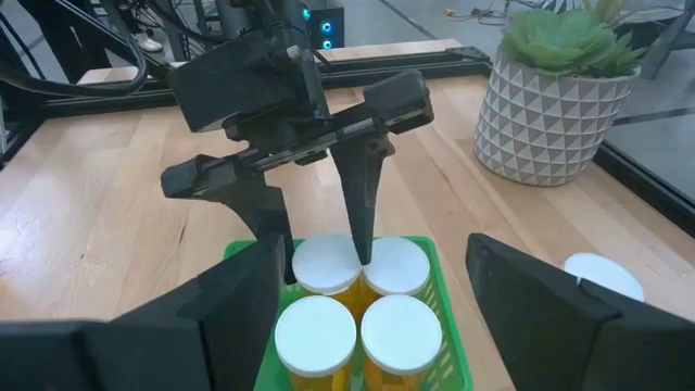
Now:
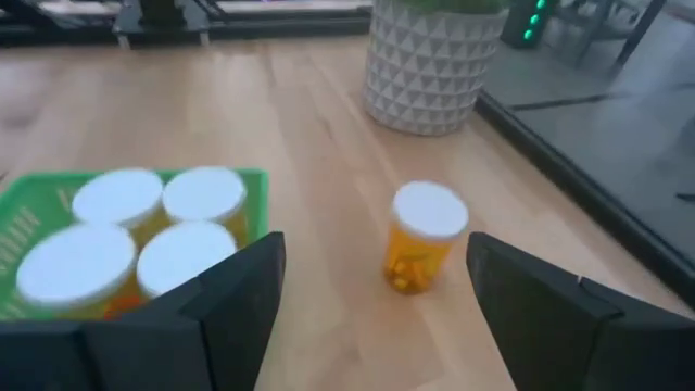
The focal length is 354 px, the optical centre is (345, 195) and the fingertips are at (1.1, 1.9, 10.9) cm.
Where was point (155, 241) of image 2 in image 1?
[369, 315]
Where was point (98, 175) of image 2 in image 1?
[301, 242]
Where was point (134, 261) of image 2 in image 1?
[357, 334]
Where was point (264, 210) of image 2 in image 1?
[441, 279]
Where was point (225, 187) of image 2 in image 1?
[414, 259]
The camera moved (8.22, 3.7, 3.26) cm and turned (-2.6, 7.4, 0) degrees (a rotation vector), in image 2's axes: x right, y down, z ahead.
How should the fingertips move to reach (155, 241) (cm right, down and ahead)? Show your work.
Match in image 1: (369, 315)
Lens distortion: small
Corrected for the turn = (369, 315) rotated by (2.6, -7.4, 0) degrees = (323, 297)
Shift in x = 323 − 155 = 168 px
Pixels from centre = 323 − 345 = -22 px
Depth = (focal length × move right − pixels from centre × move ahead) ÷ shift = (354 × 8.22 − (-22) × 3.26) ÷ 168 = (2909.88 − (-71.72)) ÷ 168 = 2981.6 ÷ 168 = 17.7 cm
Right of the camera = (x − centre x) × depth ÷ focal length = (155 − 345) × 17.7 ÷ 354 = -9.5 cm
Down from the camera = (y − centre y) × depth ÷ focal length = (241 − 195) × 17.7 ÷ 354 = 2.3 cm
Offset = (right, down, depth) − fingertips = (-9.5, 2.3, 17.7) − (1.1, 1.9, 10.9) = (-10.6, 0.4, 6.8) cm
Would closing now pinch that exact spot? no
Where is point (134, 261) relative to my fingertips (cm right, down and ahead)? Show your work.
Match in image 1: (357, 334)
Lens distortion: small
Corrected for the turn = (357, 334) rotated by (2.6, -7.4, 0) degrees = (311, 316)
Shift in x = 311 − 134 = 177 px
Pixels from centre = 311 − 345 = -34 px
Depth = (focal length × move right − pixels from centre × move ahead) ÷ shift = (354 × 8.22 − (-34) × 3.26) ÷ 177 = (2909.88 − (-110.84)) ÷ 177 = 3020.72 ÷ 177 = 17.1 cm
Right of the camera = (x − centre x) × depth ÷ focal length = (134 − 345) × 17.1 ÷ 354 = -10.2 cm
Down from the camera = (y − centre y) × depth ÷ focal length = (261 − 195) × 17.1 ÷ 354 = 3.2 cm
Offset = (right, down, depth) − fingertips = (-10.2, 3.2, 17.1) − (1.1, 1.9, 10.9) = (-11.3, 1.3, 6.2) cm
Would closing now pinch that exact spot? no
